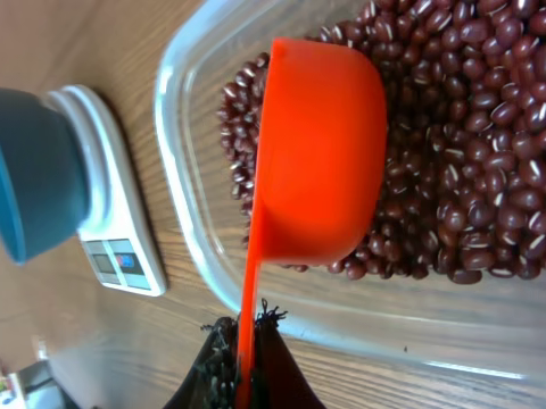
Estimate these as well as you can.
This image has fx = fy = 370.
Q1. Am I right that the point at (222, 178) is closer to the camera than the point at (480, 211), or not?
A1. Nope

Q2. Need depth of the point at (46, 132) from the camera. In cm, please.
A2. 29.3 centimeters

Q3. Would you say the point at (432, 123) sits under 5 centimeters away from the camera?
A3. Nope

Q4. What's the distance from my viewpoint to the point at (24, 301), in cm?
A4. 96.5 centimeters

